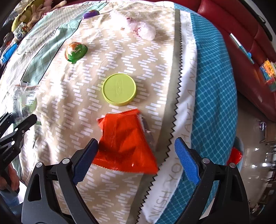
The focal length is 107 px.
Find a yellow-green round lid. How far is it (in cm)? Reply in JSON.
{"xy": [119, 89], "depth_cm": 16.3}
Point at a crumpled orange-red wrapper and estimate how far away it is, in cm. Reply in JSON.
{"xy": [124, 141], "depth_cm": 11.1}
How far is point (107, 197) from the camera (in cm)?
12.5
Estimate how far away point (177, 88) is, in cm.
16.9
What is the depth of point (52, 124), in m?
0.144
